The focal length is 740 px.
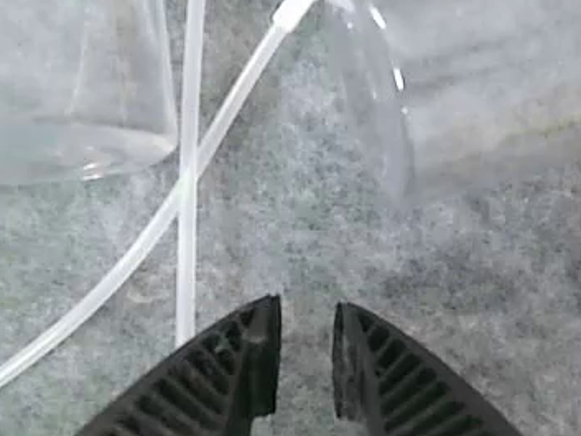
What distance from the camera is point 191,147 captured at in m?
0.17

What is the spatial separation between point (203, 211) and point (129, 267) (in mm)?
20

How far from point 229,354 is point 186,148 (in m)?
0.06

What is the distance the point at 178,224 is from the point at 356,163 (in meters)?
0.04

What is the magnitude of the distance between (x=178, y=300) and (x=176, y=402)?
2.23 inches

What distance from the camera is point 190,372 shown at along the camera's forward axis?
112mm

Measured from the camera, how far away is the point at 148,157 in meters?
0.16

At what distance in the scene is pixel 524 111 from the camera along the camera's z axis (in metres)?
0.15

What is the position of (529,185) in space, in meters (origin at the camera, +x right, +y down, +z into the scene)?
(0.054, -0.007, 0.164)

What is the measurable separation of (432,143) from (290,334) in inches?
2.05

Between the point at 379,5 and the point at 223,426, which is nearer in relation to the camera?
the point at 223,426

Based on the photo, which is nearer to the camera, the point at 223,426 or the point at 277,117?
the point at 223,426

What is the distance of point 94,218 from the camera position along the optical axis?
16.5 centimetres

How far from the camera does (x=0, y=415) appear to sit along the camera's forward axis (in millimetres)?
161

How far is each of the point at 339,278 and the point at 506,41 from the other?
6.1cm

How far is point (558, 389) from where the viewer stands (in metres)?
0.16

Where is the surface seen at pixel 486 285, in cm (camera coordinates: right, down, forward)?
(4.4, 1.5, 16.2)

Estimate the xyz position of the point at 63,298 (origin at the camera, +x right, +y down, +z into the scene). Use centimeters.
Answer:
(-4.8, 1.7, 16.3)

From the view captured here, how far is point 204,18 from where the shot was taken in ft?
0.55

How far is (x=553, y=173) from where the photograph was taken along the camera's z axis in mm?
164
